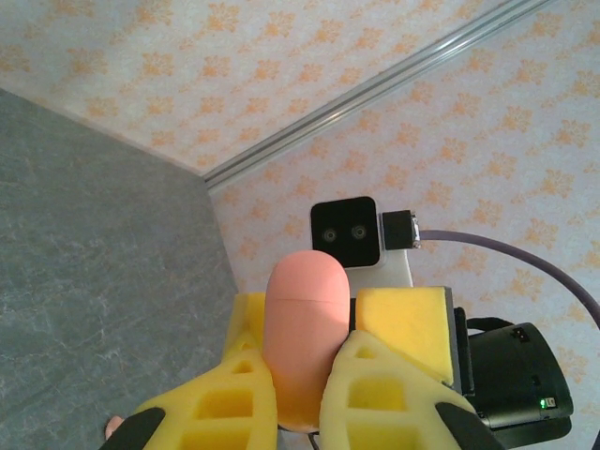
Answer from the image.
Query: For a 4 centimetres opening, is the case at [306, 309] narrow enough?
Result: yes
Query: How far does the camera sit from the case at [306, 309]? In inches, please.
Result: about 3.3 inches
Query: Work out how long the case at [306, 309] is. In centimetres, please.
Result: about 4.0 centimetres
